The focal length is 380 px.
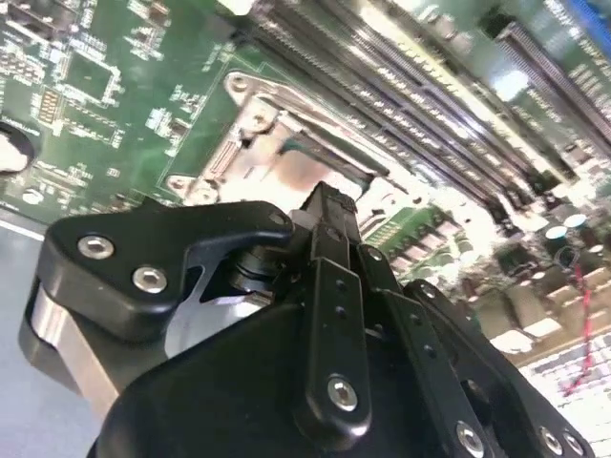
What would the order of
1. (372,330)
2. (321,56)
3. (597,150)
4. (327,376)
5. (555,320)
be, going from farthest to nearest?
1. (555,320)
2. (597,150)
3. (321,56)
4. (372,330)
5. (327,376)

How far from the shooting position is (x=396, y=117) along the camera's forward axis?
5.78 inches

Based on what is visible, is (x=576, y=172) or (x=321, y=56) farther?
(x=576, y=172)

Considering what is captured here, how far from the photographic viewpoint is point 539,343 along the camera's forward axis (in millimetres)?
215

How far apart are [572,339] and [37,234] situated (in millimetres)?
284

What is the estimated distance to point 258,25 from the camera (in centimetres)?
12.2

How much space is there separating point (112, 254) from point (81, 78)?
99mm

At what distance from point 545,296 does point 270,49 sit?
194mm

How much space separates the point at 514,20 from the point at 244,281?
11.8 centimetres

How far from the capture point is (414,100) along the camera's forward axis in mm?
142

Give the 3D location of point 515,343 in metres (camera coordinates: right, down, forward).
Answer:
(0.122, 0.068, 0.216)

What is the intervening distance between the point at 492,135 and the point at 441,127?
22mm

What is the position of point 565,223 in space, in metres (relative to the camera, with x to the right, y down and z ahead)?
(0.125, -0.001, 0.179)

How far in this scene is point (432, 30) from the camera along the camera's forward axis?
0.413 feet

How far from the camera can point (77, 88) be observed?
0.140 meters

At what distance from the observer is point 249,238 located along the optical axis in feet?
0.335

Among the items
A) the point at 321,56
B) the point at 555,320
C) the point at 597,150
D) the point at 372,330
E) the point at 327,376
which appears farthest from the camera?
the point at 555,320

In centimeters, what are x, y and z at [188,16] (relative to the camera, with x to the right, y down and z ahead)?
(-3.8, -6.9, 12.3)

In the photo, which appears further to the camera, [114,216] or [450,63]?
[450,63]

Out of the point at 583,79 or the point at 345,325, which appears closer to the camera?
the point at 345,325

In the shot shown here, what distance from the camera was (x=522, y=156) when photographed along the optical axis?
159 mm

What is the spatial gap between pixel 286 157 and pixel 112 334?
0.102 m

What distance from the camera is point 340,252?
11.8 centimetres
